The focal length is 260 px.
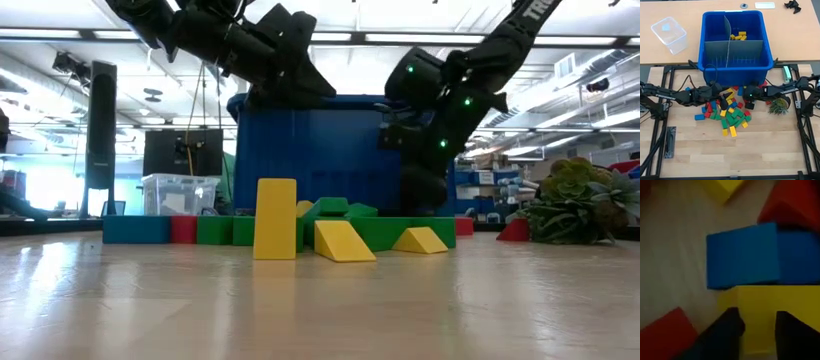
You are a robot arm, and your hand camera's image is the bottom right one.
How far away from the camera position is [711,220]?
0.147 meters

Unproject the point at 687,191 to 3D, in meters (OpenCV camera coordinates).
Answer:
(-0.024, -0.044, 0.146)

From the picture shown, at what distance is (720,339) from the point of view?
0.077m

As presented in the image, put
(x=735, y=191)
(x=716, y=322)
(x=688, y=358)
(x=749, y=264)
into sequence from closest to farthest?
(x=688, y=358) < (x=716, y=322) < (x=749, y=264) < (x=735, y=191)

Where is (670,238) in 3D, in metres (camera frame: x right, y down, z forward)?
(-0.031, -0.016, 0.136)

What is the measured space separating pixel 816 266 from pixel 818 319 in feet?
0.112

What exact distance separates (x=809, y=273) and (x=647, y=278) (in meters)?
0.085

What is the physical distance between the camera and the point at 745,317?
0.108 metres

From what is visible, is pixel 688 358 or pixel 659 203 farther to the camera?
pixel 659 203

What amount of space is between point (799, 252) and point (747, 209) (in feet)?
0.144

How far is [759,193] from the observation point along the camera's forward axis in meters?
0.165

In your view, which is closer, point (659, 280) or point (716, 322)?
point (716, 322)

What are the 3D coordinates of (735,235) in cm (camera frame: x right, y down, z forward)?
(0.3, -1.8, 13.3)

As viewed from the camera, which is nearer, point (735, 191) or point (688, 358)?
point (688, 358)

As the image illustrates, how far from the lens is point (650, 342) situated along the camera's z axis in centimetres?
10.5

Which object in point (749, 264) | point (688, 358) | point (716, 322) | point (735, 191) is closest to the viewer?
point (688, 358)

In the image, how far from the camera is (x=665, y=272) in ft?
0.427

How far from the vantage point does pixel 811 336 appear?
0.080 m

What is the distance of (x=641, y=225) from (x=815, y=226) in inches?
3.61

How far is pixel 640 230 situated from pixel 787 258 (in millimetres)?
77

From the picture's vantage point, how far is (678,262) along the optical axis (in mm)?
134

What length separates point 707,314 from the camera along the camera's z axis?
133mm

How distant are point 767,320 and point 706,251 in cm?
5.2
